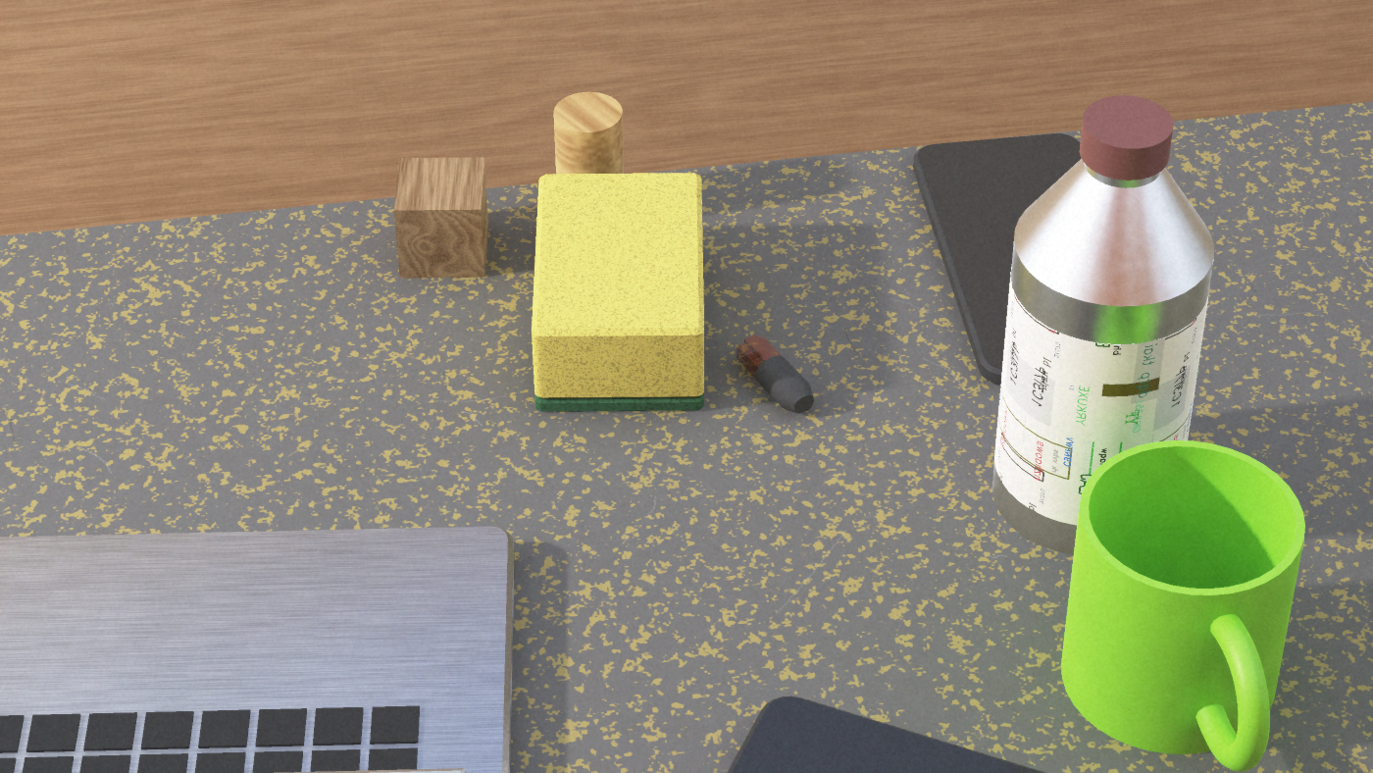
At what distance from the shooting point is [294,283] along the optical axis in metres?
1.191

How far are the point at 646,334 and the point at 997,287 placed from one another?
155 millimetres

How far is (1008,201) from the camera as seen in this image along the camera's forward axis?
3.991ft

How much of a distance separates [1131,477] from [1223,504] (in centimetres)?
3.5

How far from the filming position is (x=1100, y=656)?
0.990 m

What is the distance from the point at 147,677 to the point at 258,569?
2.41 inches

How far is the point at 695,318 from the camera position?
1.111 m

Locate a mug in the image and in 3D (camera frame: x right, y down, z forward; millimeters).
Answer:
(1176, 638), at (159, 82, 965)

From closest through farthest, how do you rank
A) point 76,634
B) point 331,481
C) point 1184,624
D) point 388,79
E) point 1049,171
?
point 1184,624
point 76,634
point 331,481
point 1049,171
point 388,79

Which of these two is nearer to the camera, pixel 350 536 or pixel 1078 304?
pixel 1078 304

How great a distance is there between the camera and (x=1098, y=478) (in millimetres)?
992

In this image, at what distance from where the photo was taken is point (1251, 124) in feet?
4.167

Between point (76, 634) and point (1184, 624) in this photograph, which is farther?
point (76, 634)

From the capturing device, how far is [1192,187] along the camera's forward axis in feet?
4.057

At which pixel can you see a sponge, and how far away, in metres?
(619,292), 1.123 metres

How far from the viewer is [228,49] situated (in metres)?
1.581

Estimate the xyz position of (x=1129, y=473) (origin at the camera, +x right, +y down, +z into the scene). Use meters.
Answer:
(0.150, 0.029, 1.006)

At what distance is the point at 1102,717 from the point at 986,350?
0.191 m

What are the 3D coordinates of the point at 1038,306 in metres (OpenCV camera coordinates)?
(0.120, -0.027, 1.012)
